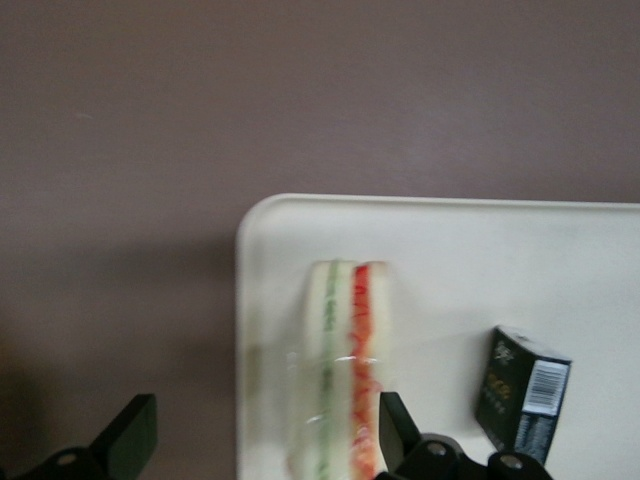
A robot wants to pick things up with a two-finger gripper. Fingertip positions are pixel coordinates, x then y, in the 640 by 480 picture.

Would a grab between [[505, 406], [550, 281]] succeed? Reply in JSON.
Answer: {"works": false, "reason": "finger_hits_object"}

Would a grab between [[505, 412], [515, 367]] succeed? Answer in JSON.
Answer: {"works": false, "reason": "too_narrow"}

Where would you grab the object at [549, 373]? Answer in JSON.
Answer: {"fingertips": [[489, 450], [532, 327]]}

